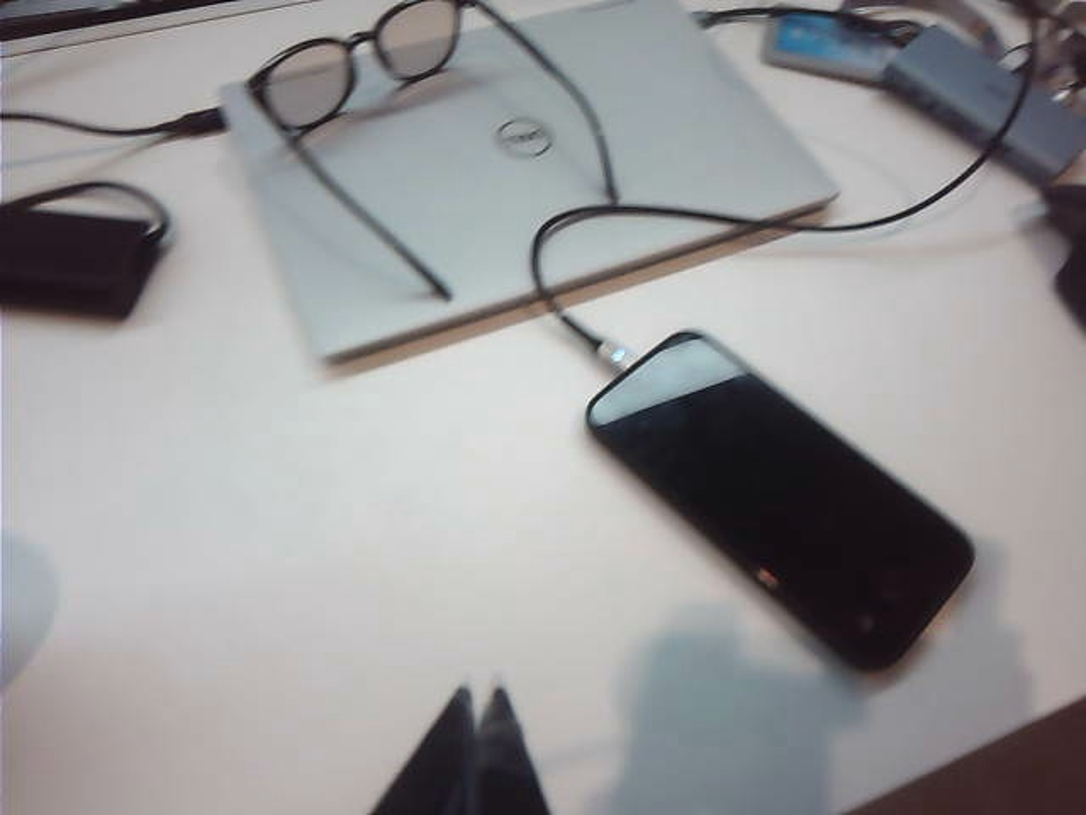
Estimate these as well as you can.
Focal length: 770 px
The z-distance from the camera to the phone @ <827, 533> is 32 cm.
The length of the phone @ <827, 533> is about 16 cm.
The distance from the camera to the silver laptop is 42 cm.
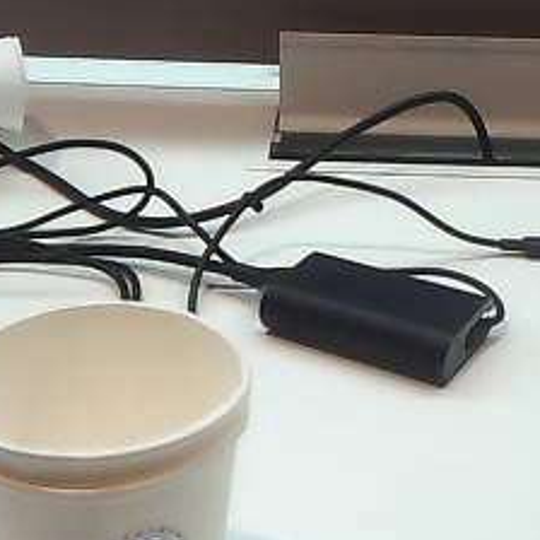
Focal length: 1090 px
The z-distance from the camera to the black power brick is 45 cm.
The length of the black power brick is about 10 cm.
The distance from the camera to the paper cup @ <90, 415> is 31 cm.
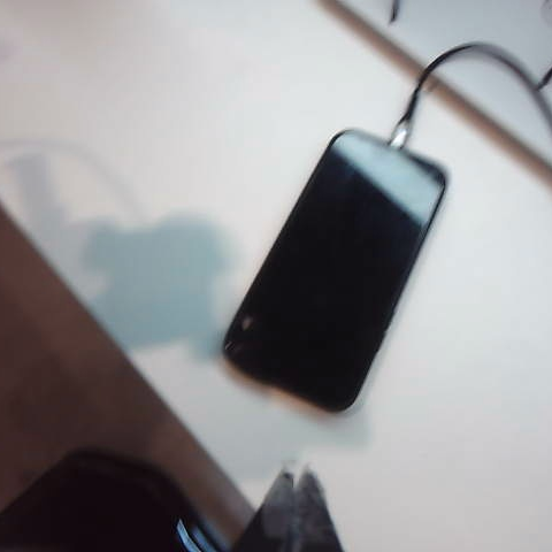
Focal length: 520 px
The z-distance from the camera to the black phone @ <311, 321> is 29 cm.
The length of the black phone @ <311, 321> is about 17 cm.
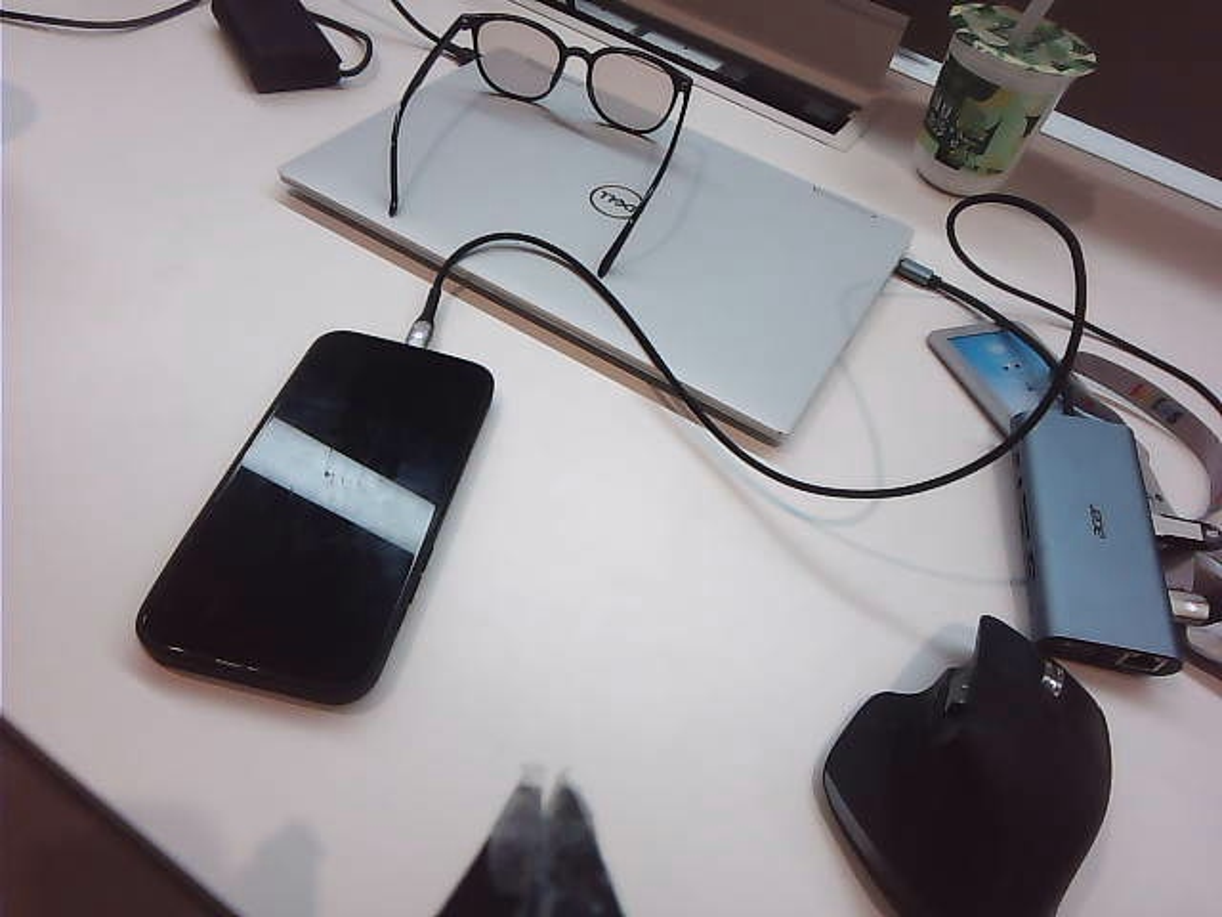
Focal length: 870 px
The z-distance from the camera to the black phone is 30 cm.
